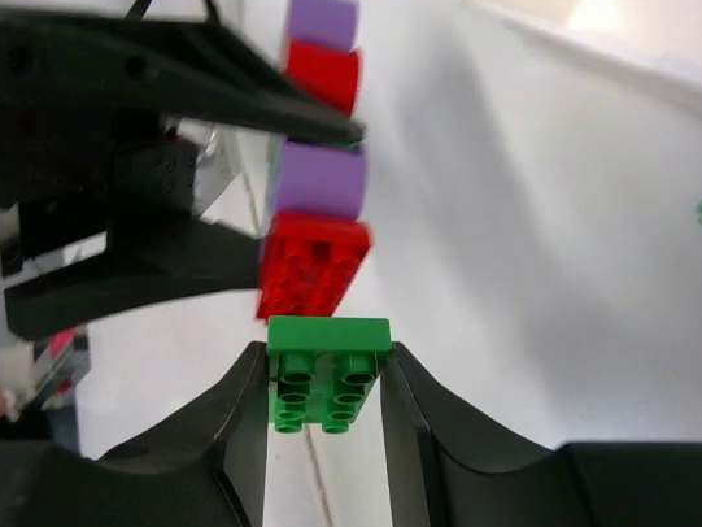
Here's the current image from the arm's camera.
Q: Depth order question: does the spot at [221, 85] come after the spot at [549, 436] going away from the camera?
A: Nope
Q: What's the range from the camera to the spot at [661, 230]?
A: 0.26 metres
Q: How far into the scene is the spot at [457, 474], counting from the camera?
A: 0.06 metres
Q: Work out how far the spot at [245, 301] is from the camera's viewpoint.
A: 0.52 metres
